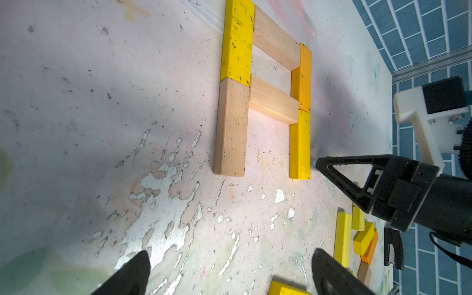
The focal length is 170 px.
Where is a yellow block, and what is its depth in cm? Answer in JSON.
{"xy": [236, 54], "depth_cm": 16.7}
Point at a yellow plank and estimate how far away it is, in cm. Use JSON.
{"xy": [302, 73], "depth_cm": 23.6}
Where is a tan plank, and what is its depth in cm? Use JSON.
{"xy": [269, 100], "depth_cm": 19.3}
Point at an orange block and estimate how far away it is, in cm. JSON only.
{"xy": [367, 256], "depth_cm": 37.1}
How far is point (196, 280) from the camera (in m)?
0.147
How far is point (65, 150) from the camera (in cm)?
10.1
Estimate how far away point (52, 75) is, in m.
0.099
